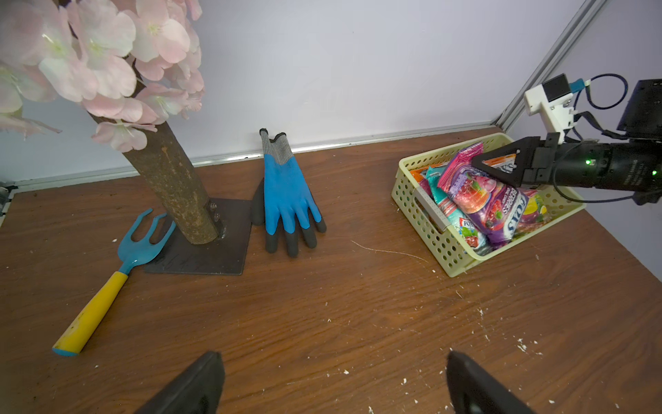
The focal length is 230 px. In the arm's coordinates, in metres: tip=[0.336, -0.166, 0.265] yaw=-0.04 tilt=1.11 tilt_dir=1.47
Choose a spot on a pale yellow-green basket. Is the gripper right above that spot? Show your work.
Pale yellow-green basket: pixel (456, 256)
Where the gripper would land: (308, 393)
Error right in the image ~ 0.223 m
Error up in the image ~ 0.168 m
Image right, in the arm's axes = (cos(yaw), sin(yaw)) = (cos(-0.04), sin(-0.04)) = (0.999, -0.040)
Image up, in the arm's axes = (-sin(yaw), cos(yaw)) = (0.040, 0.999)
Move = error right * image right + error up * image up = 0.223 * (0.999, -0.040) + 0.168 * (0.040, 0.999) = (0.229, 0.159) m
New position = tip + move = (0.336, -0.166) + (0.229, 0.159) = (0.565, -0.007) m
Distance to move = sqrt(0.229**2 + 0.159**2) = 0.279 m
Lined up (within 0.02 m)? 0.279 >= 0.02, so no
